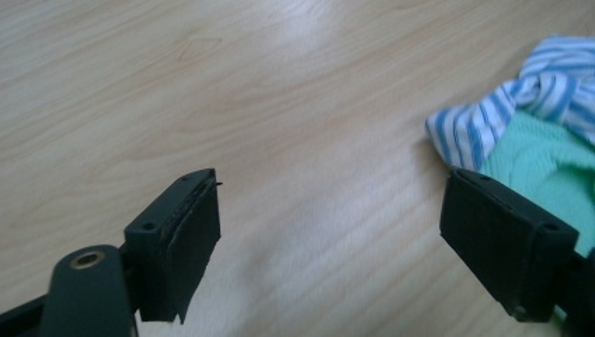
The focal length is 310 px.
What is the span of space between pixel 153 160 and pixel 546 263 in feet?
0.552

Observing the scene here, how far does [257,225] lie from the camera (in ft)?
0.487

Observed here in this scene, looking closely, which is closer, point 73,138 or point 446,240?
point 446,240

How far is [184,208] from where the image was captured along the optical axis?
76 mm

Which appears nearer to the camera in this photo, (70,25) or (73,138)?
(73,138)

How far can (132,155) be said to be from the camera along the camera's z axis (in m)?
0.168

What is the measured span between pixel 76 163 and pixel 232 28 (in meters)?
0.128

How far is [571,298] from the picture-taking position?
2.49 inches

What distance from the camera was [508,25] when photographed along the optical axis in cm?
20.1

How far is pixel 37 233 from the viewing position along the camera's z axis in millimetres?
150

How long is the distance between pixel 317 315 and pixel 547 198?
0.389 ft

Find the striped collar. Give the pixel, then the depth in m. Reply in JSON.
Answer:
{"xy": [518, 106], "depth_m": 0.159}

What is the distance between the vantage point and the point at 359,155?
16.3 centimetres

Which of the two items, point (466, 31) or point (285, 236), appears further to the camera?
point (466, 31)

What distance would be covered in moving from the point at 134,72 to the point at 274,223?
0.137 metres

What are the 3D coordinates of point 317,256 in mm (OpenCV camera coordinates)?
(9, 40, 141)

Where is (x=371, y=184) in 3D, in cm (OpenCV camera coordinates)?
(3.7, 0.8, 15.6)

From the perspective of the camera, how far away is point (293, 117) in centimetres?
17.5
